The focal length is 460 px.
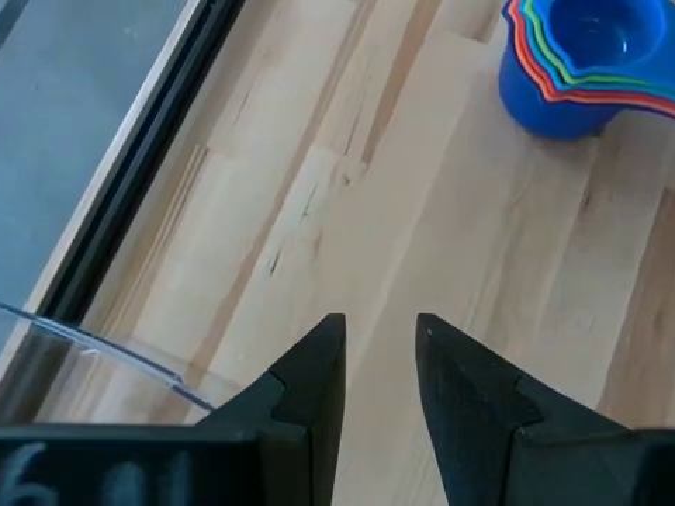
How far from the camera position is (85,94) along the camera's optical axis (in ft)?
4.593

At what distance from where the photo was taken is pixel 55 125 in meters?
1.387

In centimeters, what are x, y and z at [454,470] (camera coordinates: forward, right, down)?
(8.0, 2.1, 3.9)

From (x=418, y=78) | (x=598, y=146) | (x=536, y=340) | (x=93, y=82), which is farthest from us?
(x=93, y=82)

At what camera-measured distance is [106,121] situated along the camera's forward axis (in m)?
1.366

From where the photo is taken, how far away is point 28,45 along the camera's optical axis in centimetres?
147.4

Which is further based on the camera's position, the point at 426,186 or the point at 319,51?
the point at 319,51

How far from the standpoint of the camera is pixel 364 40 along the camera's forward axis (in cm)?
33.0

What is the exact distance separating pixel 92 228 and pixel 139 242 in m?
0.031

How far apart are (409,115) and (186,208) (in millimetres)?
167

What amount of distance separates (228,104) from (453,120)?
0.160 meters

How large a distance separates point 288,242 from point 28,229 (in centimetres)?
133.0

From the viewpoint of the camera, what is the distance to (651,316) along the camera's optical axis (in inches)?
10.42

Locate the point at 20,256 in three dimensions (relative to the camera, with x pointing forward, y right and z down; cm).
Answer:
(130.0, -90.3, 1.0)

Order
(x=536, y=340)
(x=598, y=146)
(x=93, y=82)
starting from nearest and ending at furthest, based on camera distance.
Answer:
1. (x=536, y=340)
2. (x=598, y=146)
3. (x=93, y=82)

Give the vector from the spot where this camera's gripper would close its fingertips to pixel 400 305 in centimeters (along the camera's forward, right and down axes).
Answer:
(17.6, 2.7, 1.3)

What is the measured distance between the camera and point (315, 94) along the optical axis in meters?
0.325

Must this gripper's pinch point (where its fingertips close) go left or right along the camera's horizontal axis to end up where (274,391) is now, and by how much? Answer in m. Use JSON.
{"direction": "left", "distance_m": 0.021}

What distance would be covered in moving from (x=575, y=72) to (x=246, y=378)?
0.255m

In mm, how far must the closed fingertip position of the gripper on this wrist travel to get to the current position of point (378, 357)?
176

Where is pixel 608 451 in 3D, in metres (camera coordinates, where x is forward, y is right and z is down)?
(0.041, 0.025, 0.018)

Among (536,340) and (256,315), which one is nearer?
(536,340)

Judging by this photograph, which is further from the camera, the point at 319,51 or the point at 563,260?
the point at 319,51

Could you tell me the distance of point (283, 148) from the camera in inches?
12.55

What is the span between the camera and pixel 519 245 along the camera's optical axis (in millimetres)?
284

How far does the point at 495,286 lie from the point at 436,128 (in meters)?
0.113

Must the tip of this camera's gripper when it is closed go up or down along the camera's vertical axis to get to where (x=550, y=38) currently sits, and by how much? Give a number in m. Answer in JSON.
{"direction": "up", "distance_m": 0.133}
